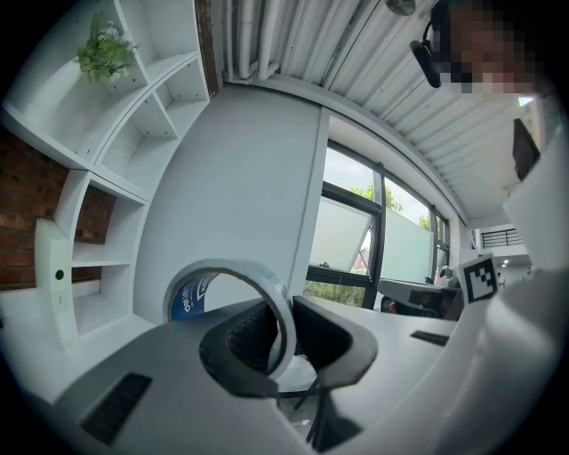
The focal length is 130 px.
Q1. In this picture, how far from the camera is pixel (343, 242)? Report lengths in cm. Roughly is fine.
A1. 136

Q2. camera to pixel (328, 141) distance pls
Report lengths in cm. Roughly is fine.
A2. 141

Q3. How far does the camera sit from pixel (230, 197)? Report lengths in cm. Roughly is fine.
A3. 82

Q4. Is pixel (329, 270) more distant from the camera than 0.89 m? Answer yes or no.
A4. yes

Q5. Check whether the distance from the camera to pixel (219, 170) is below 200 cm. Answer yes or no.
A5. yes

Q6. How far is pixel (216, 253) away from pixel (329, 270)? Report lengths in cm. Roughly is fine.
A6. 93

